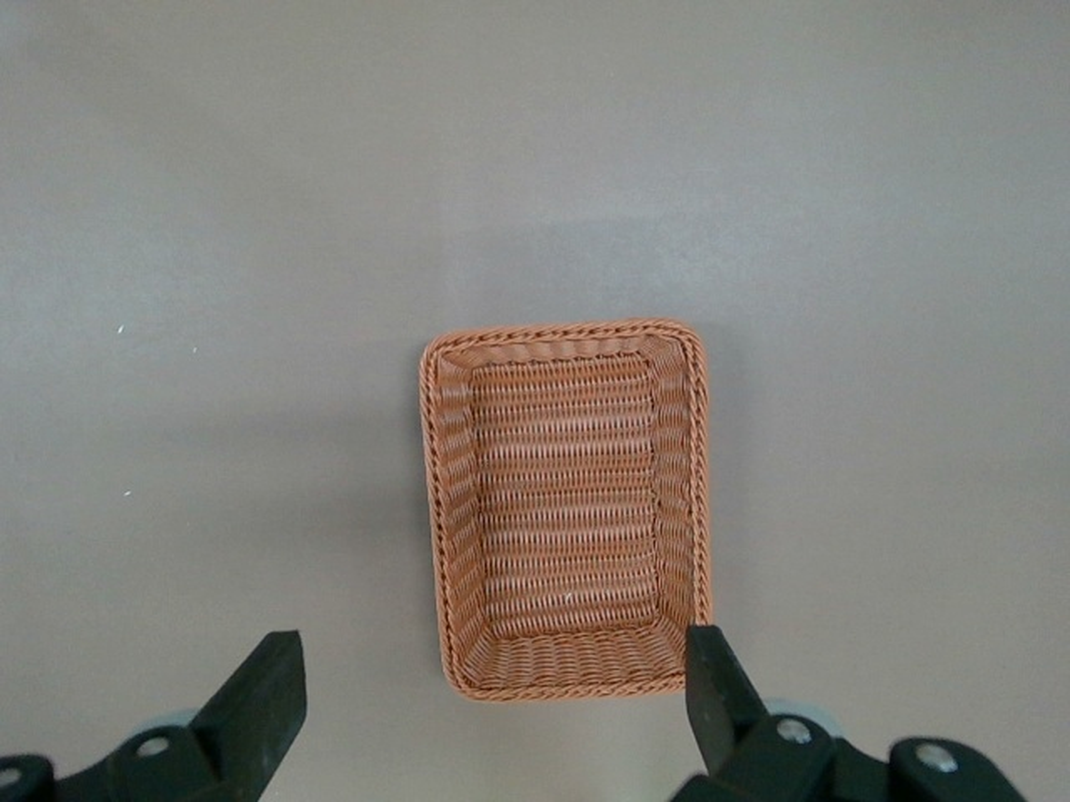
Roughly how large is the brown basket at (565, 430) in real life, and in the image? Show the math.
True size ≈ 32.7 cm
Edge pixels: (559, 325), (582, 696)
Size in the image = √((582 − 559)² + (696 − 325)²) = 372 px
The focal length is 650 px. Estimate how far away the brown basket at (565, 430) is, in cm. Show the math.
Distance from the camera = focal length × true size / size in the image = 650 × 32.7 / 372 = 57.1 cm
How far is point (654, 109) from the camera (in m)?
0.572
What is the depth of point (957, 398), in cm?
60.2
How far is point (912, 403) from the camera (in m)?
0.604
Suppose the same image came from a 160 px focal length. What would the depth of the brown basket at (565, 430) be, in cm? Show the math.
Distance from the camera = focal length × true size / size in the image = 160 × 32.7 / 372 = 14.1 cm
